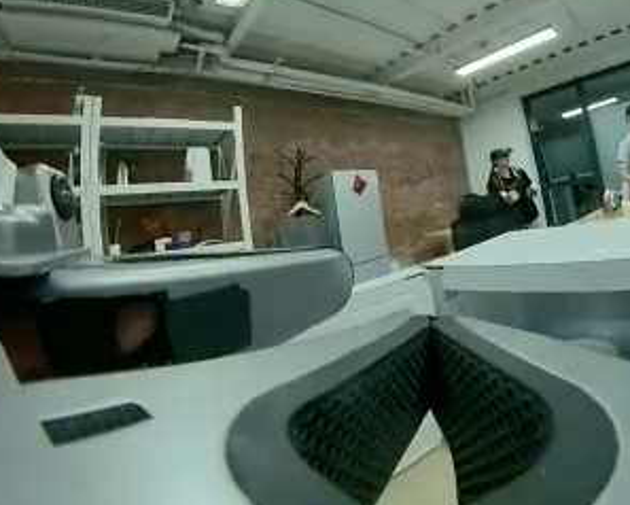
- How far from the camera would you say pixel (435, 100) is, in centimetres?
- About 377.3cm.
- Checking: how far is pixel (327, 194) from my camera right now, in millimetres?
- About 2861mm.
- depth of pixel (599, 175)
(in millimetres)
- About 2958mm.
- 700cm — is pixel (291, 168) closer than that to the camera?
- Yes.
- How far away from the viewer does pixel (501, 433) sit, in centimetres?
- About 7.7cm.
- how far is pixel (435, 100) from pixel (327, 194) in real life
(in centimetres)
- About 228.4cm.
